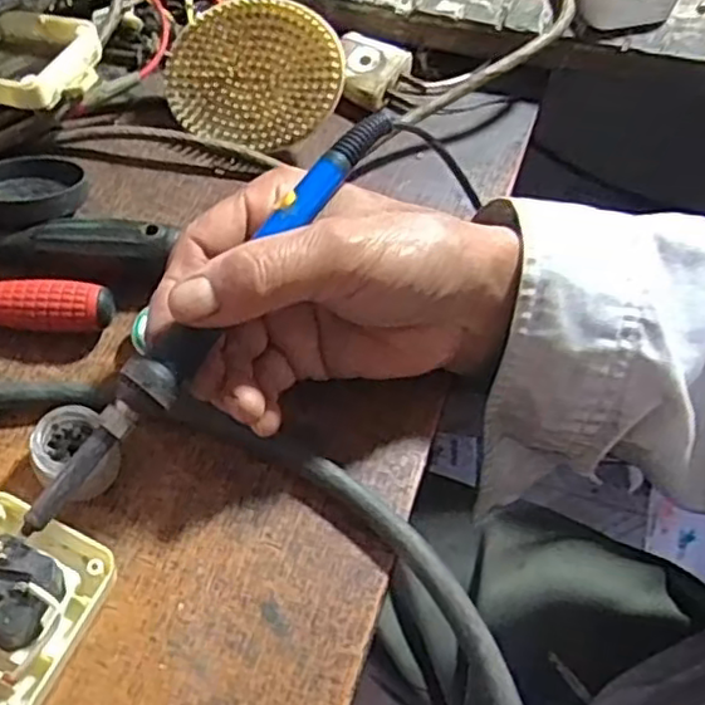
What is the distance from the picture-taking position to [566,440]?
35.3cm

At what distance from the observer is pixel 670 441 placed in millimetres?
349

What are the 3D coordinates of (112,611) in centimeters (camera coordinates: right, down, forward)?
(-9.0, 9.7, 27.2)

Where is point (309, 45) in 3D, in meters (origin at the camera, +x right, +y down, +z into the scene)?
(-0.025, -0.156, 0.399)

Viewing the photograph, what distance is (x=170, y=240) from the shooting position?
0.340 meters

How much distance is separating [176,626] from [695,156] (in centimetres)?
38.8

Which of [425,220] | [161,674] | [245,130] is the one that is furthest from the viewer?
[245,130]

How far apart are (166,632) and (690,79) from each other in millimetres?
385

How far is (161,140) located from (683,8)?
292mm

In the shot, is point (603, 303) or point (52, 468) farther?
point (603, 303)

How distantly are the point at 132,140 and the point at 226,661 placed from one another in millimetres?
271

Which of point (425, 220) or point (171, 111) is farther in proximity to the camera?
point (171, 111)

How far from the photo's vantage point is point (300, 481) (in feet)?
1.017

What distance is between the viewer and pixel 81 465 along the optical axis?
0.259 m

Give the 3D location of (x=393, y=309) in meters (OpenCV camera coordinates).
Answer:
(0.013, -0.015, 0.290)

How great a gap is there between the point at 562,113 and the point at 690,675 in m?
0.345

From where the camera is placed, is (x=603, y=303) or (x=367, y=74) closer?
(x=603, y=303)

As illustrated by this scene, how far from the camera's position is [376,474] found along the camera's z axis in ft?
1.053

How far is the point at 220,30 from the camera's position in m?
0.400

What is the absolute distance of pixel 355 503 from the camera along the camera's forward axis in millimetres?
305

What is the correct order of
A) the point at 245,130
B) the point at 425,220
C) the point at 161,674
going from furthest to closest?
the point at 245,130 → the point at 425,220 → the point at 161,674

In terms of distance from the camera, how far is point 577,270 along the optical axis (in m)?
0.317

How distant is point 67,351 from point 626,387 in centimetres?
23.4
